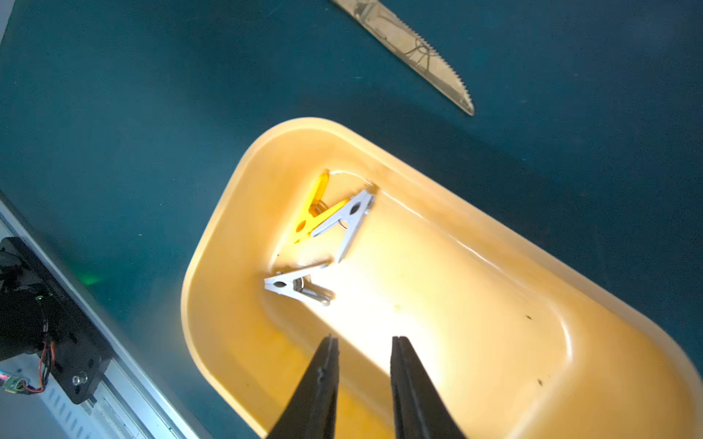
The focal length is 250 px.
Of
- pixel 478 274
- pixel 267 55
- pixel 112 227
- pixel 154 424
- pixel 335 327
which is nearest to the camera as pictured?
pixel 478 274

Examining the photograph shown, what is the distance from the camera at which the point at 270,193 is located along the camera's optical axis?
170 millimetres

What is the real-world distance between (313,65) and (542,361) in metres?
0.264

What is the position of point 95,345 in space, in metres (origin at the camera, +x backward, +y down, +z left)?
(-0.249, 0.121, 0.260)

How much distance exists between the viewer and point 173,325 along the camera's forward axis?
0.240 meters

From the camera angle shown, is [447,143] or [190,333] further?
[447,143]

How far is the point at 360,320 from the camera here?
7.51 inches

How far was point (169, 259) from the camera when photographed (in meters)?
0.241

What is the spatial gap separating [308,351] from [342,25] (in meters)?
0.249

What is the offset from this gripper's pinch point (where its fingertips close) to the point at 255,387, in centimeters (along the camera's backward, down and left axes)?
(-6.0, 4.9, 6.5)

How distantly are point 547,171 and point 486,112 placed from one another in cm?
5.5

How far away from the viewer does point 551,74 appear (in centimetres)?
16.5

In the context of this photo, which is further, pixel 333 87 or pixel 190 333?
pixel 333 87

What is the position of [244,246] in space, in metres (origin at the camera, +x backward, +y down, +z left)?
(-0.171, 0.019, 0.074)

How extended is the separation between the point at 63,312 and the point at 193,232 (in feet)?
0.562

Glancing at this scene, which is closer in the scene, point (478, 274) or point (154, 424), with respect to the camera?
point (478, 274)

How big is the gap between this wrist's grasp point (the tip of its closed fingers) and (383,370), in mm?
109

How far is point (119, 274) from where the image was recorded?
25.8cm

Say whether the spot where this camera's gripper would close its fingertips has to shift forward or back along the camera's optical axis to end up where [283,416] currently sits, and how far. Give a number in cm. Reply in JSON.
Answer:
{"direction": "back", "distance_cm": 3.4}

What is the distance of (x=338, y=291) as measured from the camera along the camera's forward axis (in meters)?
0.196

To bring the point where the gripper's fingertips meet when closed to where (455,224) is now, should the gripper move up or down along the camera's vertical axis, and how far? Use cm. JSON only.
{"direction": "up", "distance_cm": 4.6}

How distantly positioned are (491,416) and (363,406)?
0.088 metres

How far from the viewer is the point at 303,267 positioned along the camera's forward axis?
202 mm

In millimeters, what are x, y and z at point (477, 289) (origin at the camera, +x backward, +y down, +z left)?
(-170, 46, -87)

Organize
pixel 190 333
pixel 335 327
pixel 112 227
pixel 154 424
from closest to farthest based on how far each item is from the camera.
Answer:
pixel 190 333 < pixel 335 327 < pixel 154 424 < pixel 112 227

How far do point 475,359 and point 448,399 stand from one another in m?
0.033

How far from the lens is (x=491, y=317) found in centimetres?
16.8
